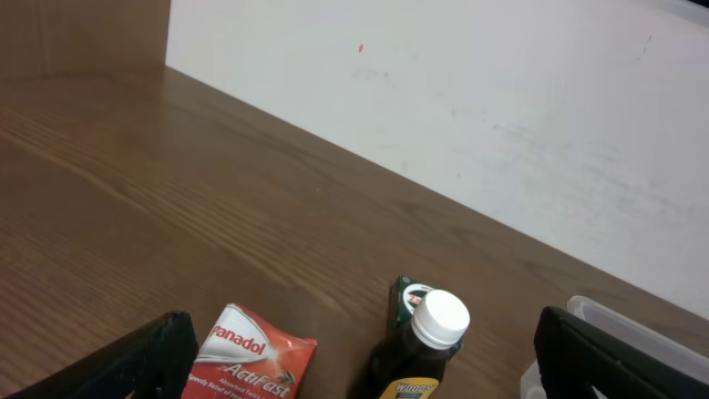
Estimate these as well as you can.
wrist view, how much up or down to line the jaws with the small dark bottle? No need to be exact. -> down by 0.11 m
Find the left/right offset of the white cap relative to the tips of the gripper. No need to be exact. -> right by 0.05 m
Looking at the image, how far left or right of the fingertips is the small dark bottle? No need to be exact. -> right by 0.03 m
